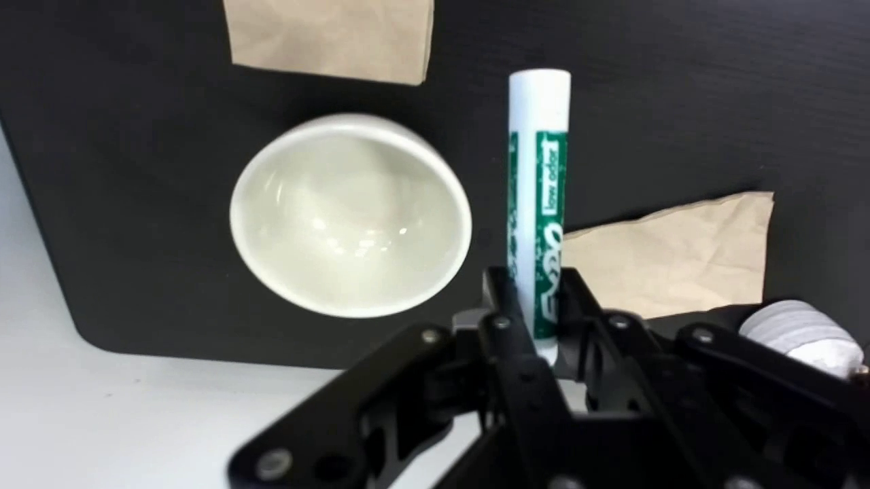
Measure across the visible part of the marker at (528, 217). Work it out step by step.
Real span ≈ 1.7 cm
Endpoints: (507, 217), (563, 218)
Apparent span = √((563 - 507)² + (218 - 217)²) = 56 px
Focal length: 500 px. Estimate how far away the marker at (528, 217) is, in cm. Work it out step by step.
Depth = focal length · real span / apparent span = 500 · 1.7 / 56 = 15.2 cm
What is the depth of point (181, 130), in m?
0.294
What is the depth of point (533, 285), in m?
0.154
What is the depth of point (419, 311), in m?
0.395
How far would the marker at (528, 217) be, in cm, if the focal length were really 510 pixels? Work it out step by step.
Depth = focal length · real span / apparent span = 510 · 1.7 / 56 = 15.5 cm
